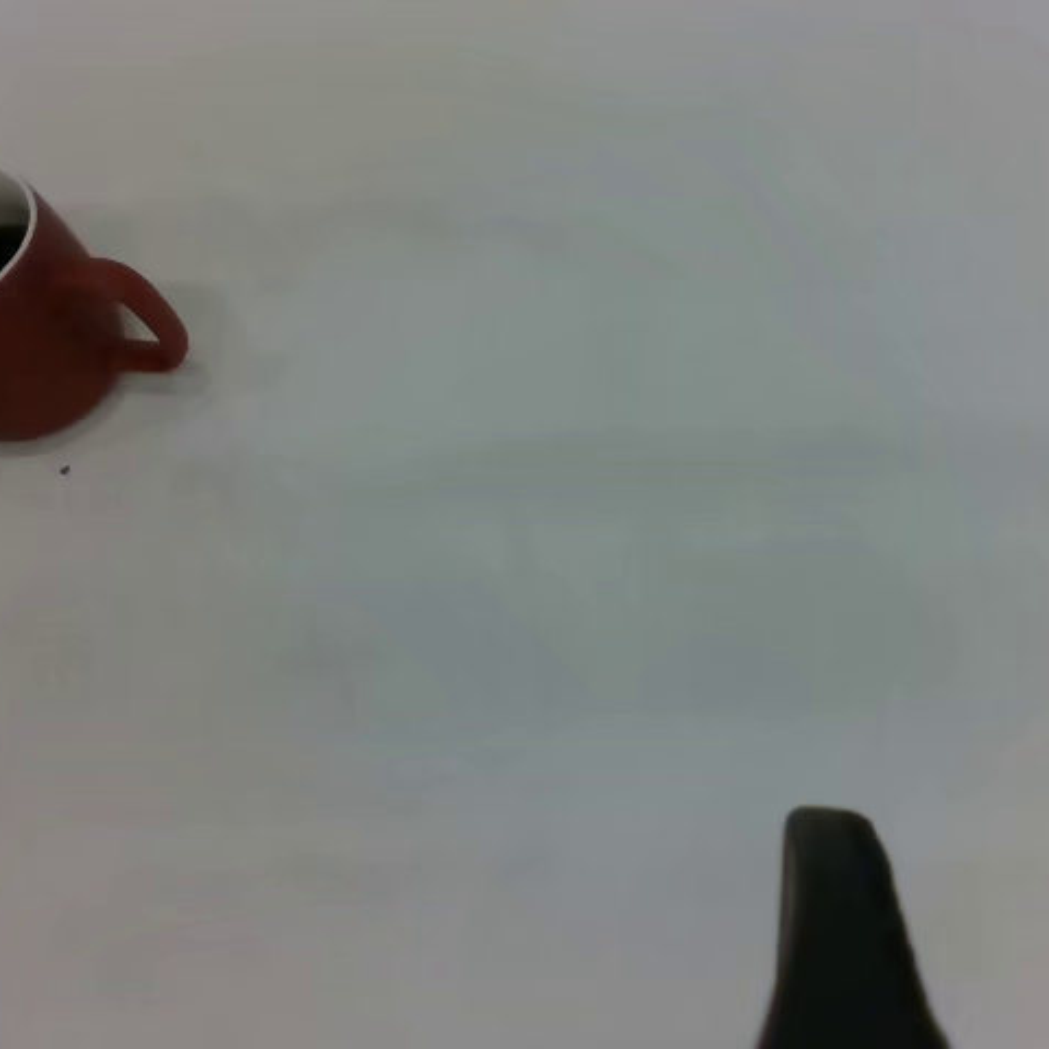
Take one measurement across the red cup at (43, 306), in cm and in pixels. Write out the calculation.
True span ≈ 10.2 cm
Opposite edges: (43, 197), (43, 435)
Apparent span = 435 − 197 = 238 px
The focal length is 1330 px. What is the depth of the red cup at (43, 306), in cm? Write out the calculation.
Distance = focal length × true span ÷ apparent span = 1330 × 10.2 ÷ 238 = 57.0 cm
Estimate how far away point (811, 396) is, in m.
0.57
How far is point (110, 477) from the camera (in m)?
0.57
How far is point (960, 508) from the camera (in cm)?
54.1
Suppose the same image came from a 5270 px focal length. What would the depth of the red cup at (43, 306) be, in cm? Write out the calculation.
Distance = focal length × true span ÷ apparent span = 5270 × 10.2 ÷ 238 = 225.9 cm
